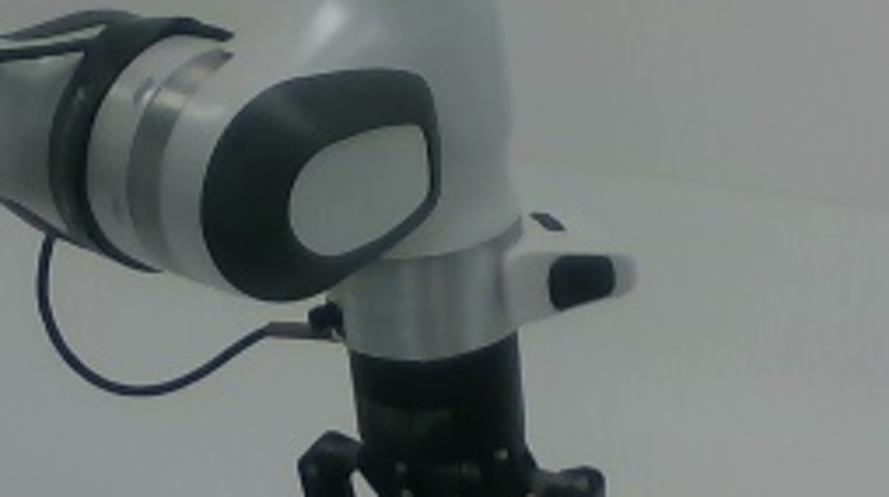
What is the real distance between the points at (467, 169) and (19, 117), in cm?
18.1
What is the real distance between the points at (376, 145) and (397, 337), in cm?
11.2
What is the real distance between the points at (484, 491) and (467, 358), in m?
0.07
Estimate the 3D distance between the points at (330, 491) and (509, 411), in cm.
10.4
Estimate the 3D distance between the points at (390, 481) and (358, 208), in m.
0.20
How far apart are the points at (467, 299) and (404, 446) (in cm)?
7.6
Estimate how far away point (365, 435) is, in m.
0.92
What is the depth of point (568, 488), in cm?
91.5
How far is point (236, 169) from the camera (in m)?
0.78
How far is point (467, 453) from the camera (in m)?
0.91
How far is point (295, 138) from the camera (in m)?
0.78
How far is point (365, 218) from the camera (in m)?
0.81
